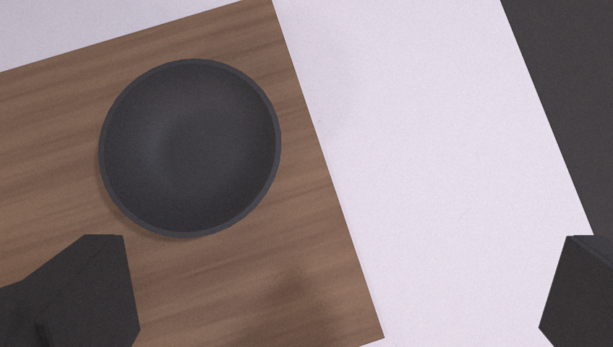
**Question:** How far should I advance the hand so its fingertips are level with the bowl @ <189, 148>? I need it in inches. Answer in a sentence.
**Answer:** Along the gripper's pointing direction, the bowl @ <189, 148> lies ahead of the fingertips by 5.7 inches.

**Question:** Please give the three-axis offset from the jaws to pixel <464, 316>. I need it in inches. Answer in a sentence.
**Answer:** The arm brings its fingertips to pixel <464, 316> by translating the gripper 3.2 inches right, 3.8 inches down and 3.8 inches forward.

**Question:** How much more must the gripper move forward for its fingers to be level with pixel <31, 155>? I need it in inches. Answer in a sentence.
**Answer:** The along-axis distance from the fingertips to pixel <31, 155> works out to 5.9 inches.

**Question:** 6 inches forward along the gripper axis — would that still leave it short of pixel <212, 221>?
**Answer:** no

